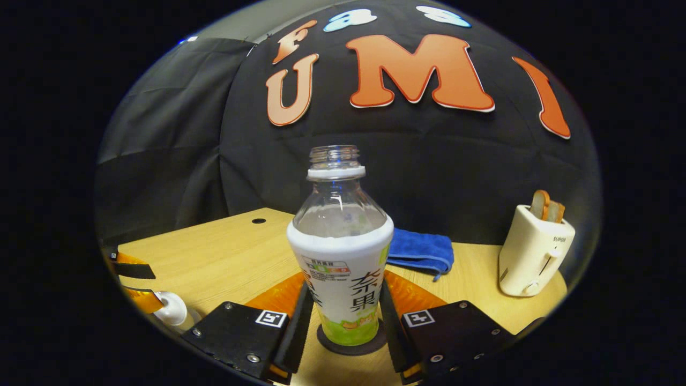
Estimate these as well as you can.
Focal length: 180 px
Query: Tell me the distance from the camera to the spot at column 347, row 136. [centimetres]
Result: 45.0
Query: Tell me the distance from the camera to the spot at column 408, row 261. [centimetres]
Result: 31.9
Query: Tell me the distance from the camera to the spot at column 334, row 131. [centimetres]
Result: 46.0
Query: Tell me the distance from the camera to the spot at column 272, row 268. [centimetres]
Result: 32.1
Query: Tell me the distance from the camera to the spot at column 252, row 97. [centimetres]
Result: 58.3
